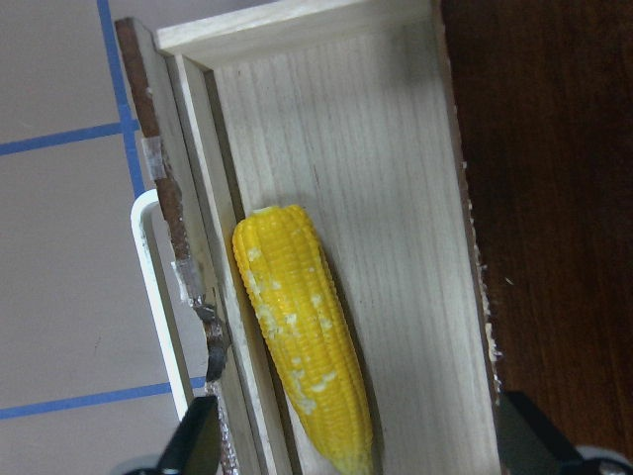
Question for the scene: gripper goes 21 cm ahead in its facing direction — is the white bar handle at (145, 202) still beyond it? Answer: No.
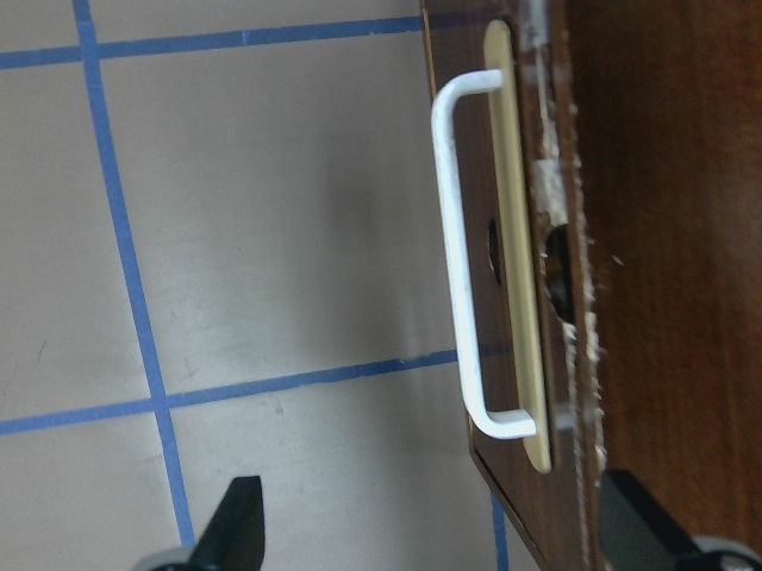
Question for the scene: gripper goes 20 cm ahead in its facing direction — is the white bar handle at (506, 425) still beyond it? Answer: No.
